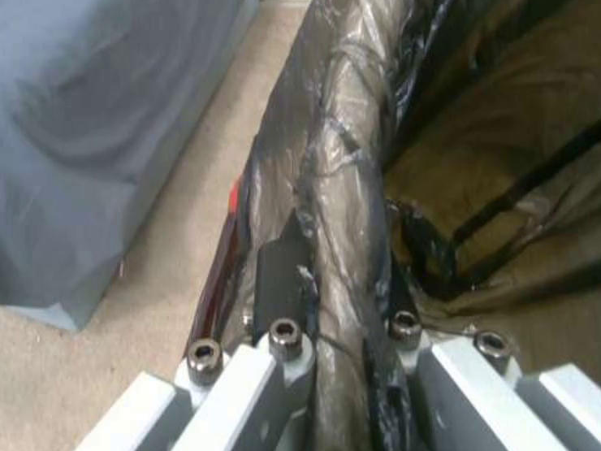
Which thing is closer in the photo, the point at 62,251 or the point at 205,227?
the point at 62,251

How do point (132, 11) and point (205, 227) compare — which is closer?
point (132, 11)

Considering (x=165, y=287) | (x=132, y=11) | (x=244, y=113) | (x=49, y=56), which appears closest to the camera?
(x=49, y=56)

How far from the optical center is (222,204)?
26.45 inches

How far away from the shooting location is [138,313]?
1.858ft

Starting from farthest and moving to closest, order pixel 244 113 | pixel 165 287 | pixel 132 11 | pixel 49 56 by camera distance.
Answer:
pixel 244 113 > pixel 165 287 > pixel 132 11 > pixel 49 56

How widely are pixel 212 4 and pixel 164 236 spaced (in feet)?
1.051

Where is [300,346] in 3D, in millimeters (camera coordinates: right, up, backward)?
(0, -23, -102)

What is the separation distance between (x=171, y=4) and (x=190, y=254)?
283mm

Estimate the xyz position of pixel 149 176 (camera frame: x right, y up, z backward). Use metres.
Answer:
(-0.226, 0.055, -0.584)

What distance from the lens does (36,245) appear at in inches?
15.60

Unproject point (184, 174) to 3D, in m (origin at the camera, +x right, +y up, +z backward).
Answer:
(-0.211, 0.071, -0.717)

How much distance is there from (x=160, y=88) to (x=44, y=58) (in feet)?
0.623

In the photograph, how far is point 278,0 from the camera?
102.2 cm

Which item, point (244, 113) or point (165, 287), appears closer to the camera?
point (165, 287)

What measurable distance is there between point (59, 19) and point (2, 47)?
63 mm

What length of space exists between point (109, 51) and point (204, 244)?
0.832ft

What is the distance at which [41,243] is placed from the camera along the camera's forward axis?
398 mm

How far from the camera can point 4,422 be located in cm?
49.2

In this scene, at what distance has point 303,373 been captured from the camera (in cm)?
9.9

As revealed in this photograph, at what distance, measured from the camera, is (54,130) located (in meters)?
0.400

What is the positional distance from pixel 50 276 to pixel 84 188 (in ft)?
0.271

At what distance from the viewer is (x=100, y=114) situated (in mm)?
461
